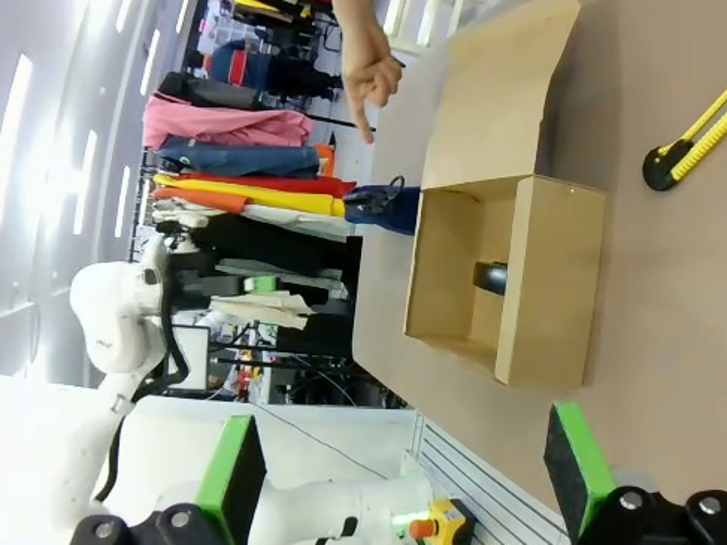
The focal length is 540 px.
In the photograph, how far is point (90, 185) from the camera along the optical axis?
5255 millimetres

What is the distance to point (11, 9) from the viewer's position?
8.122ft

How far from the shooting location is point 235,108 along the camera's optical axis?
7.163ft

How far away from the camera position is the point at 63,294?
4.78 meters

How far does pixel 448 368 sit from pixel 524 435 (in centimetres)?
19.4

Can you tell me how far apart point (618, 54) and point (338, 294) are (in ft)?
5.98

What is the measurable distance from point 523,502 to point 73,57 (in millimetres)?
4689

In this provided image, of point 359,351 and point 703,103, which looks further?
point 359,351

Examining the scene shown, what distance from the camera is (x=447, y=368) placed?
2.389 feet

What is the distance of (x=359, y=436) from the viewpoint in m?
2.03

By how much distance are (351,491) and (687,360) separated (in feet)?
2.44

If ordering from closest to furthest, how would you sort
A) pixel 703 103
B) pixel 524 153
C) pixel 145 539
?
pixel 145 539, pixel 703 103, pixel 524 153

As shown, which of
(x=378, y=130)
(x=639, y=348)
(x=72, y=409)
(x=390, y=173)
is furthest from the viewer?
(x=72, y=409)

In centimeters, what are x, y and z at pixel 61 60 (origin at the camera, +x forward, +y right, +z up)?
(362.3, -242.7, 166.6)

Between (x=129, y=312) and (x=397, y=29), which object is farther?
(x=397, y=29)

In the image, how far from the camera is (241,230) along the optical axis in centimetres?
203.5

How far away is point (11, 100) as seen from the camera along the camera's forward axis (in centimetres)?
278.8

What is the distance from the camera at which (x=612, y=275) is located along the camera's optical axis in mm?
440

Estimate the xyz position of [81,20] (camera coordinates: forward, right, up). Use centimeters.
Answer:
(382.1, -242.9, 211.8)

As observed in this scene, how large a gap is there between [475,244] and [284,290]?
1.58m

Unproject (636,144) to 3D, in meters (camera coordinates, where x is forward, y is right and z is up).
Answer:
(0.421, 0.237, 0.112)

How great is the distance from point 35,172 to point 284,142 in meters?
2.62
